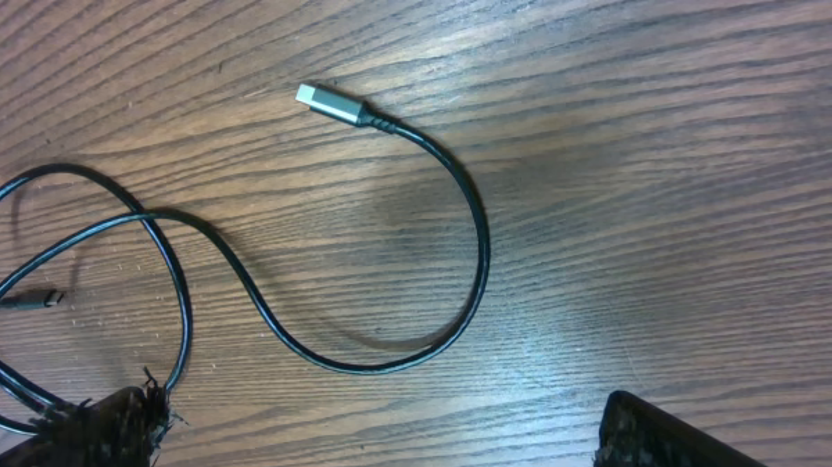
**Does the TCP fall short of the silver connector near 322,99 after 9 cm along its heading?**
yes

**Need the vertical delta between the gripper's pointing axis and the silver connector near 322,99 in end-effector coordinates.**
Move 5.0 cm up.

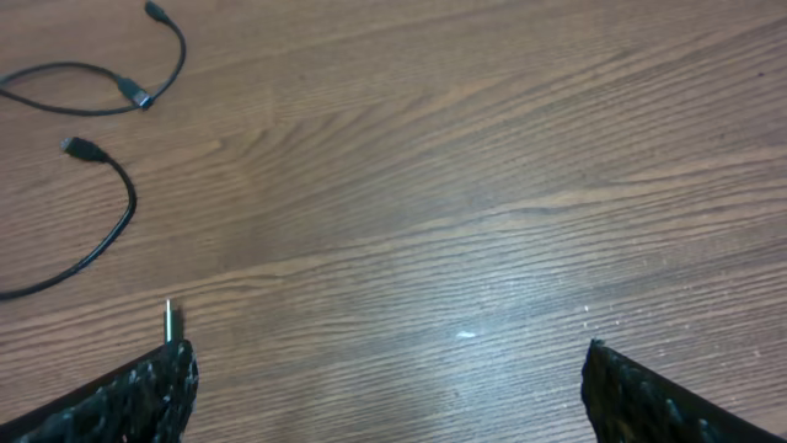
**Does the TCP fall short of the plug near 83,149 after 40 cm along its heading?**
no

